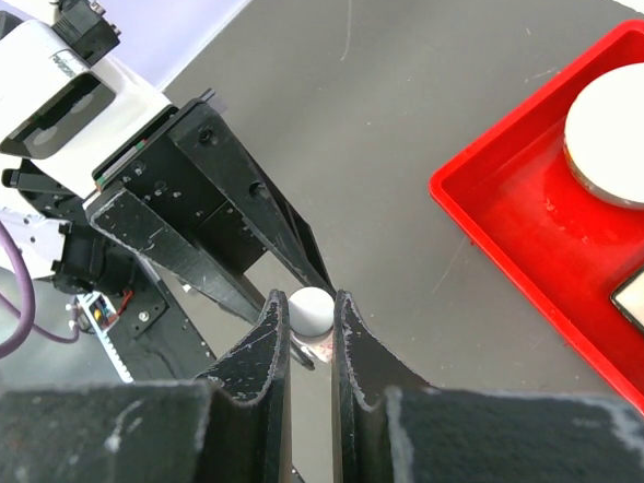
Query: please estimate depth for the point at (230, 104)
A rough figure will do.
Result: Maybe 70 cm.
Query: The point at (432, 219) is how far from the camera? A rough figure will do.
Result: 54 cm, roughly.
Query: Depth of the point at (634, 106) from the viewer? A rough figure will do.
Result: Estimated at 43 cm.
